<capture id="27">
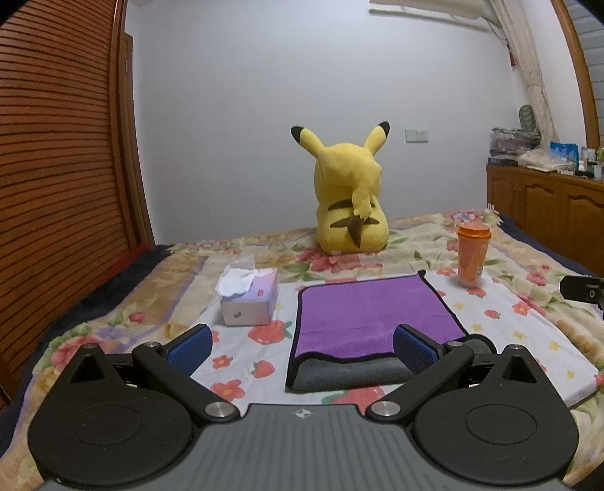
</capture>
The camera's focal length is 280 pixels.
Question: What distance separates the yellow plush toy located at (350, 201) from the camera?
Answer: Along the camera's viewing axis, the yellow plush toy located at (350, 201) is 33.7 inches out.

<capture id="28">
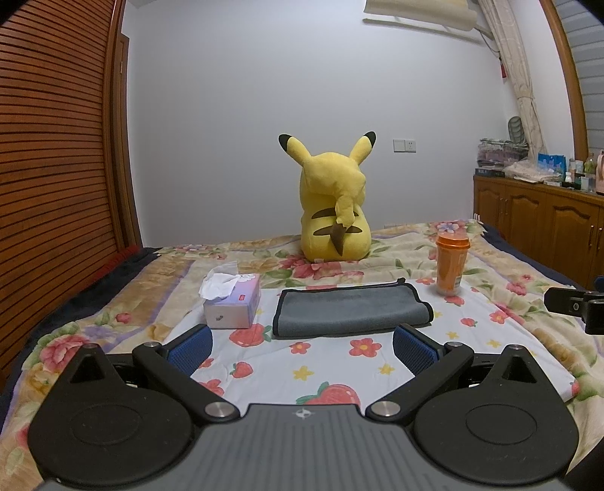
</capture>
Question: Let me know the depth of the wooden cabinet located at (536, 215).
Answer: The wooden cabinet located at (536, 215) sits 47.7 inches from the camera.

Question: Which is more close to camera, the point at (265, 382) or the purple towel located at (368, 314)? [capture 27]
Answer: For the point at (265, 382) versus the purple towel located at (368, 314), closer to the camera is the point at (265, 382).

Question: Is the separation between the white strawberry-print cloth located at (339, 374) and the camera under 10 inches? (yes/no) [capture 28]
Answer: No.

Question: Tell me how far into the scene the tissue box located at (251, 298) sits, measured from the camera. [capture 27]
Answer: The photo places the tissue box located at (251, 298) at a depth of 19.8 inches.

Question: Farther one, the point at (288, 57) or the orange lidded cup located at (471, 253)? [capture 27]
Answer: Out of the point at (288, 57) and the orange lidded cup located at (471, 253), the one further from the camera is the point at (288, 57).

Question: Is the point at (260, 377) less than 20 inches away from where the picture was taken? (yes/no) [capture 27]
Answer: Yes.

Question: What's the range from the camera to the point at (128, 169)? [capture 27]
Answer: The point at (128, 169) lies at roughly 33.1 inches from the camera.

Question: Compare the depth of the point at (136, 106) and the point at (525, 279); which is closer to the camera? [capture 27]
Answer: Comparing the point at (136, 106) and the point at (525, 279), the smaller distance from the camera belongs to the point at (525, 279).

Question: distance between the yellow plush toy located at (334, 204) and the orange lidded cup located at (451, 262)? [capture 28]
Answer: The direct distance between the yellow plush toy located at (334, 204) and the orange lidded cup located at (451, 262) works out to 17.0 inches.

